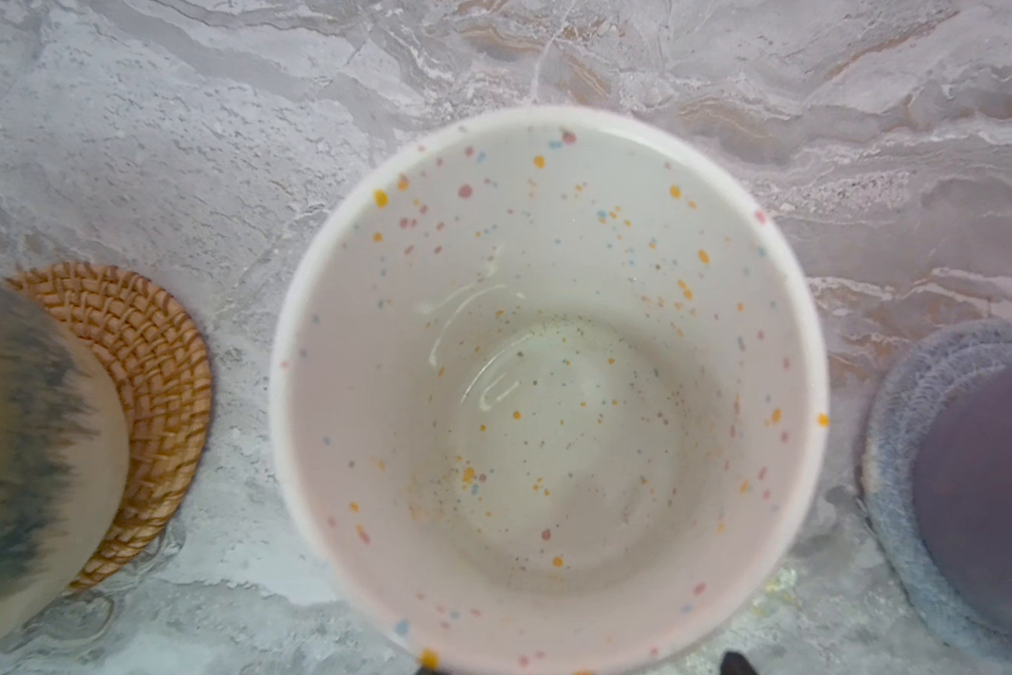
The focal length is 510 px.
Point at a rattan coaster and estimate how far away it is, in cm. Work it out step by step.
Location: (154, 390)
Opposite edges: (98, 265), (152, 540)
Apparent size = √((152 − 98)² + (540 − 265)²) = 280 px
True size ≈ 9.4 cm
Depth = focal length × true size ÷ apparent size = 510 × 9.4 ÷ 280 = 17.1 cm
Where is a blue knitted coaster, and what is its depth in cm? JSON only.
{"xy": [904, 422], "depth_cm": 17.6}
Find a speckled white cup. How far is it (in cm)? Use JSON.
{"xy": [551, 390], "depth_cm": 17.2}
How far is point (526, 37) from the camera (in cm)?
21.3
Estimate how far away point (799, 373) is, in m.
0.085
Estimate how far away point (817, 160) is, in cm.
20.3
